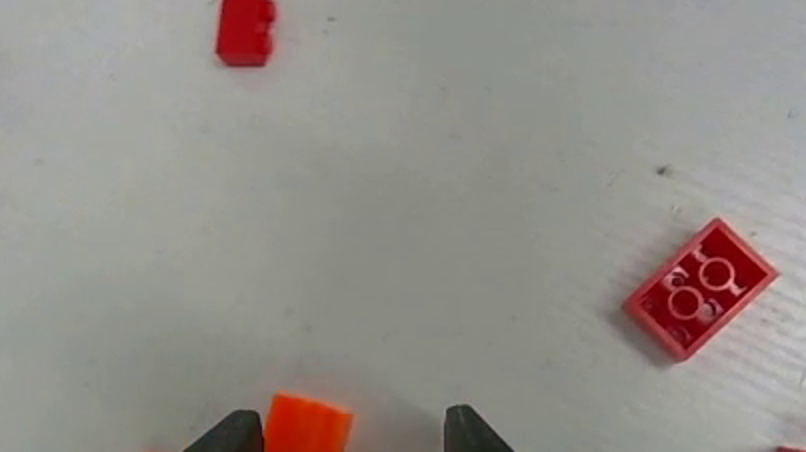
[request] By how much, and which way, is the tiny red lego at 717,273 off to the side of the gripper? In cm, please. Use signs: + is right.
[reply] 6.9
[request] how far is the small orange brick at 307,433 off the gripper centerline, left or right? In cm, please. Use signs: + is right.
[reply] -1.0
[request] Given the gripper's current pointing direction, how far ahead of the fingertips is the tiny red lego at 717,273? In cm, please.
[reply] 2.2
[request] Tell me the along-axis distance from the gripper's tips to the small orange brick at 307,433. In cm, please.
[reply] 0.8
